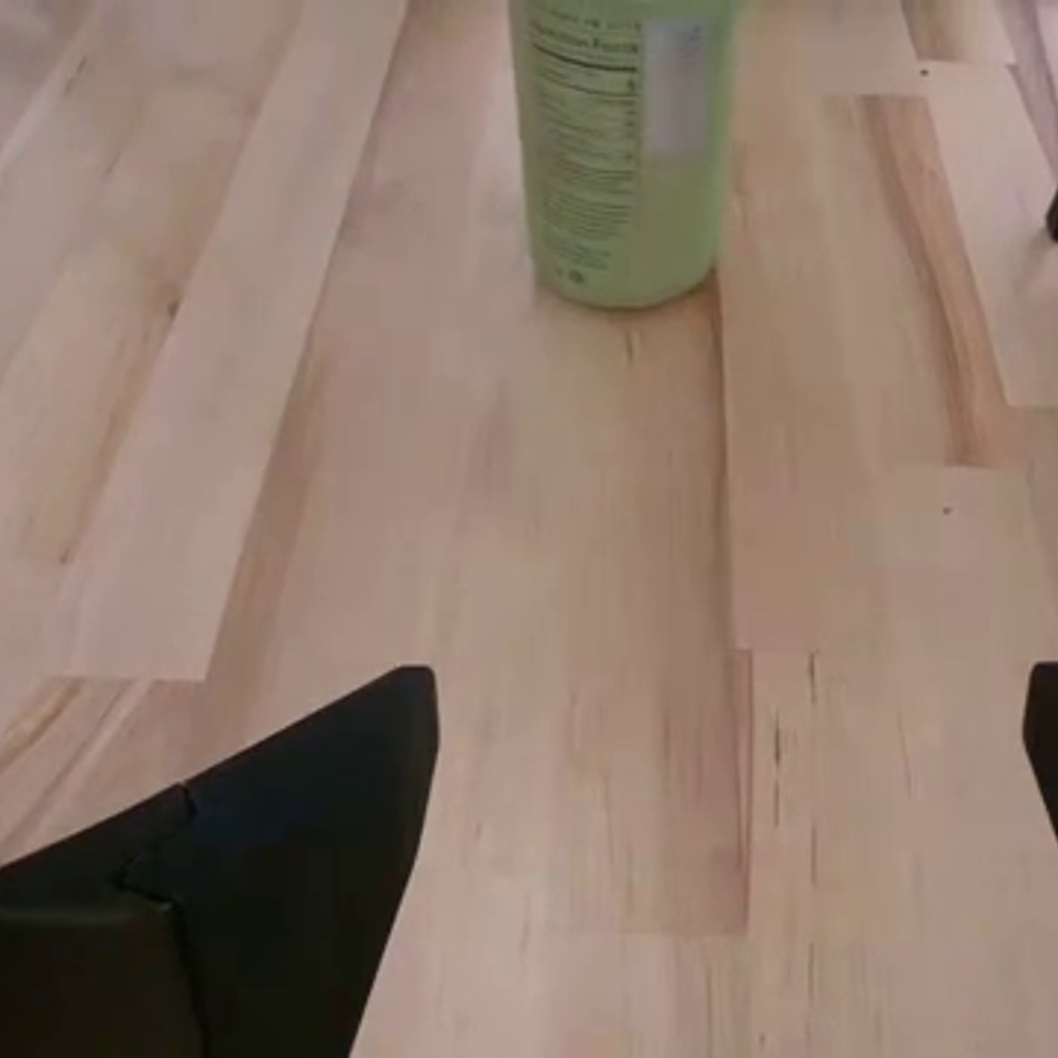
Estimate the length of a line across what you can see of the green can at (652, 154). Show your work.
Real size ≈ 6.3 cm
Endpoints: (524, 154), (727, 154)
Size in the image = 727 − 524 = 203 px
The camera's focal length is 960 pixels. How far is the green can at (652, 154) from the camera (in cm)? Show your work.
Depth = focal length × real size ÷ size in the image = 960 × 6.3 ÷ 203 = 29.8 cm
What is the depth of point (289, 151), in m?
0.368
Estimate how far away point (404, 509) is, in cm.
27.8
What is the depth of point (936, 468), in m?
0.294
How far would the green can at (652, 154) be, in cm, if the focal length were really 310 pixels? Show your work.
Depth = focal length × real size ÷ size in the image = 310 × 6.3 ÷ 203 = 9.6 cm
